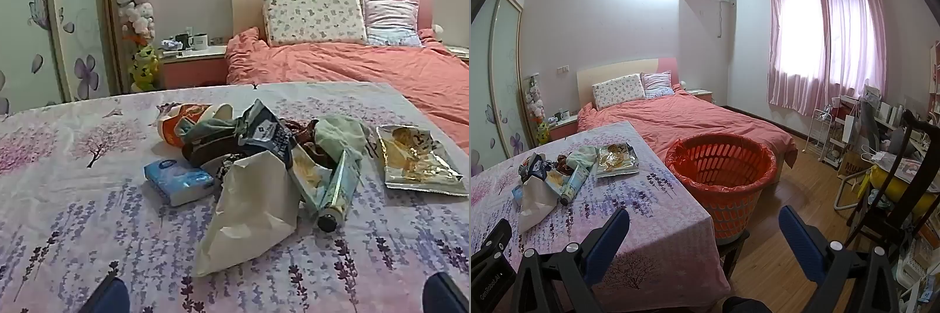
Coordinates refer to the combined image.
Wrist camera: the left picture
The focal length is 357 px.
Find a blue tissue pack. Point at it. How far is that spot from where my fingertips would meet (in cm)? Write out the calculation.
Where the fingertips would meet: pixel (277, 275), depth: about 13.1 cm
Blue tissue pack: pixel (178, 181), depth: about 35.0 cm
Forward = object depth - fingertip depth = 35.0 - 13.1 = 21.9 cm
Right of the fingertips: about -9.9 cm
Down from the fingertips: about -3.5 cm
Total distance = sqrt(forward^2 + right^2 + down^2) = sqrt(21.9^2 + (-9.9)^2 + (-3.5)^2) = 24.3 cm
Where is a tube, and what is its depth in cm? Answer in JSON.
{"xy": [338, 193], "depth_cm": 33.0}
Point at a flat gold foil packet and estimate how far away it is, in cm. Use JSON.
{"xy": [419, 164], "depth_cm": 39.7}
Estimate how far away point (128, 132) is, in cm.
50.0
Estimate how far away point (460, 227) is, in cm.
31.7
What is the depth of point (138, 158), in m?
0.434
